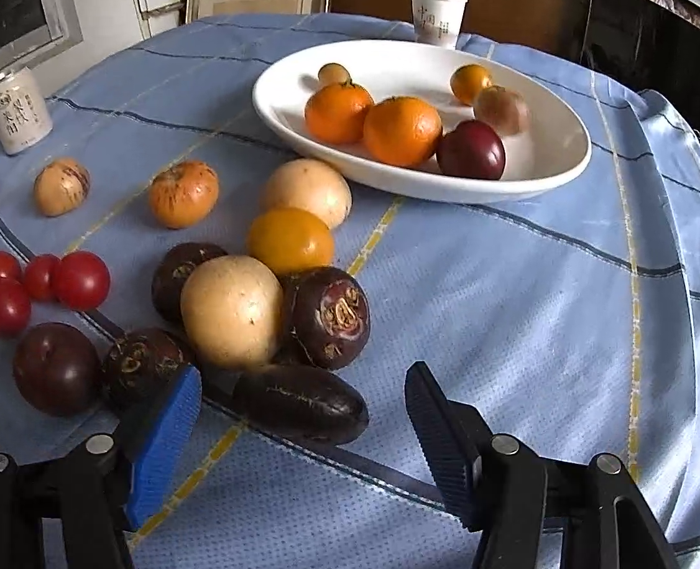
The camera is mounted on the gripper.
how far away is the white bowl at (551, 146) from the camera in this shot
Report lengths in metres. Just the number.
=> 0.256
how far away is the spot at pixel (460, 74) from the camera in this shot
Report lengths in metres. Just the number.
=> 0.274
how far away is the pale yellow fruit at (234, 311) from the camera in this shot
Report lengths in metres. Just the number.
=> 0.131
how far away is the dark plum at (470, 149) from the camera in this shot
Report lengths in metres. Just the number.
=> 0.198
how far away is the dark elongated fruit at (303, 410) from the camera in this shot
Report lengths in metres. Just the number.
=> 0.108
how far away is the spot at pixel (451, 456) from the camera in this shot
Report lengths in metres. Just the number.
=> 0.081
